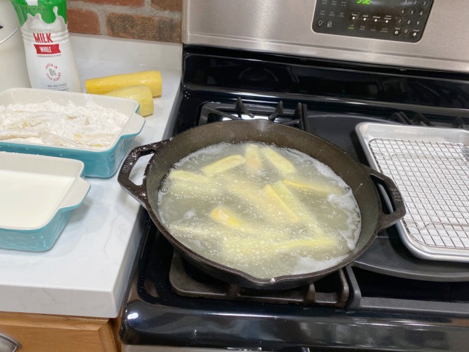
* **distance from the sliced yellow squash frying seen at <224, 164> to the burner grate seen at <230, 291>:** 26.3 centimeters
* **the sliced yellow squash frying seen at <224, 164> distance from lens:** 88.3 centimeters
* **the burner grate seen at <230, 291> z distance from camera:** 67.6 centimeters
* **camera range to the spot at pixel <78, 41>:** 112.9 centimeters
* **the spot at pixel <380, 76> observed depth:** 106.7 centimeters
* **range the spot at pixel <222, 85> to the spot at pixel <380, 76>:** 30.8 centimeters
* **sensor-to-spot at pixel <222, 85> distance:** 109.4 centimeters
